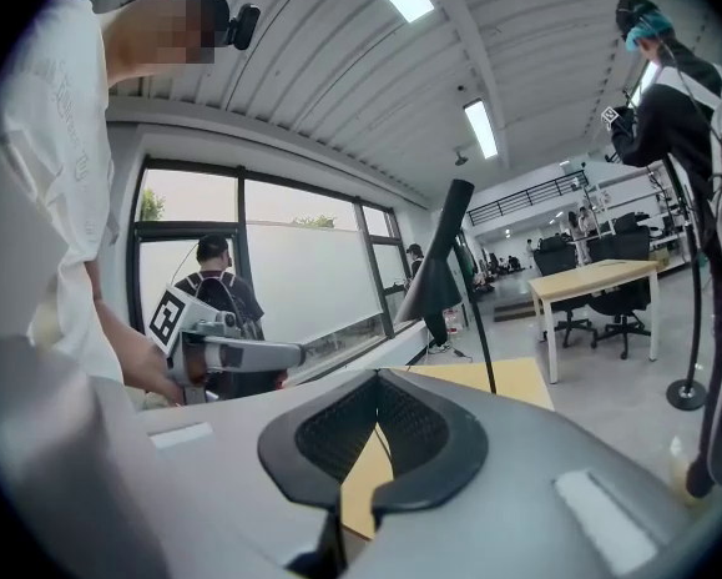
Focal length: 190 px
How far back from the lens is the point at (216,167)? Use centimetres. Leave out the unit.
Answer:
139.5
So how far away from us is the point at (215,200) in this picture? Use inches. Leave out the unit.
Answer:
55.6
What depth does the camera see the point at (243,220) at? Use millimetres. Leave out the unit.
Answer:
1508
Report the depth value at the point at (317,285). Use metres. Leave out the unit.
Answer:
2.053
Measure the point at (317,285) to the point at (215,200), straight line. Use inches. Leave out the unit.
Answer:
52.0
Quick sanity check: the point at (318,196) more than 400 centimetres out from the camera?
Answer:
No
